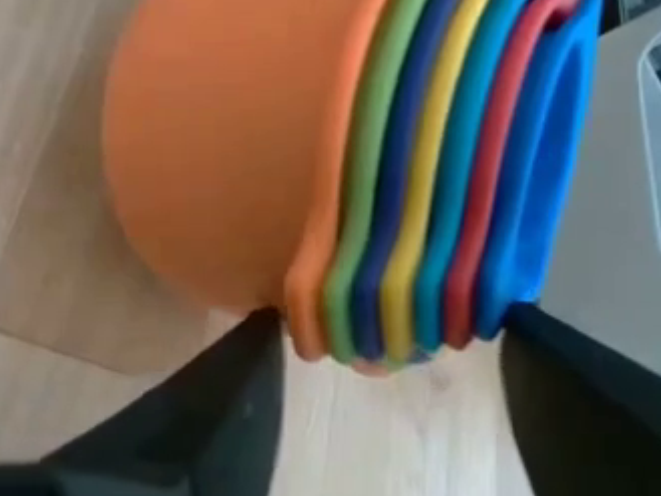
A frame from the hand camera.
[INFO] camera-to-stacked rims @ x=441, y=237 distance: 90 millimetres.
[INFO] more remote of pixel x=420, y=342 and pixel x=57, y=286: Pixel x=57, y=286.
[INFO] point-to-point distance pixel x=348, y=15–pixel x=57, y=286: 74 millimetres.
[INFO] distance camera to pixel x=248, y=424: 80 millimetres.
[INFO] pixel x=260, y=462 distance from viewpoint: 88 millimetres.
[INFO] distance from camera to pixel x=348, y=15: 86 millimetres.
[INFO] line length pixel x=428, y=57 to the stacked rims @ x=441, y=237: 24 millimetres.
